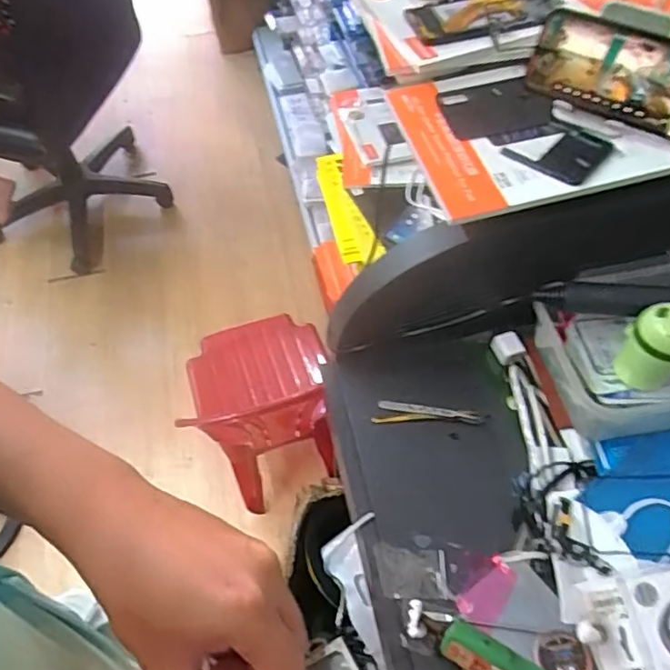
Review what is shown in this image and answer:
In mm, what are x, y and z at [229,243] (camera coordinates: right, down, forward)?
(-341, -294, 1836)

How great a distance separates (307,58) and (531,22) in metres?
1.221

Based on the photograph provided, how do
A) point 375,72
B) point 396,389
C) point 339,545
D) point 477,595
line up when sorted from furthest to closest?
point 375,72, point 339,545, point 396,389, point 477,595

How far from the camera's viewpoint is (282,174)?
195.1 cm

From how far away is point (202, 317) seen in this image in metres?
1.723

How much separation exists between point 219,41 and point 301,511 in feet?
6.034

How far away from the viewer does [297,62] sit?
1.784 m

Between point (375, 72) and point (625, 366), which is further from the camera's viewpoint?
point (375, 72)

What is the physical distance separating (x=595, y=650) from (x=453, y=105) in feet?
1.742

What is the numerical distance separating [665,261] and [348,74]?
0.995 m

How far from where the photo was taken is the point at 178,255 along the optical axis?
6.002 feet

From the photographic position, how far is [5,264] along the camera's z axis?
1.813 metres

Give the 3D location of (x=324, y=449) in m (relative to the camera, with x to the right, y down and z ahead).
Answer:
(-0.026, 0.244, 1.234)

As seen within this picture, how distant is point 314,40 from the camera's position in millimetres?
1705

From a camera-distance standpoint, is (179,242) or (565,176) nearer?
(565,176)

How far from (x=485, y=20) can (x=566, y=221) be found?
23.8 centimetres

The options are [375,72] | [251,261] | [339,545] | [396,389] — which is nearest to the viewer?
[396,389]

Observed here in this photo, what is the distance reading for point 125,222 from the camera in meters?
1.866

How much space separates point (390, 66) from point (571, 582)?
1.789ft

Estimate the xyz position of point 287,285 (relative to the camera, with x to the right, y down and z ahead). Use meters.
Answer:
(-0.143, -0.148, 1.713)

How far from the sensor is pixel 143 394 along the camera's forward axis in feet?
5.156

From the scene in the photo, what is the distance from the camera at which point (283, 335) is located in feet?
4.200

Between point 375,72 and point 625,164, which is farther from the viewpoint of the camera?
point 375,72
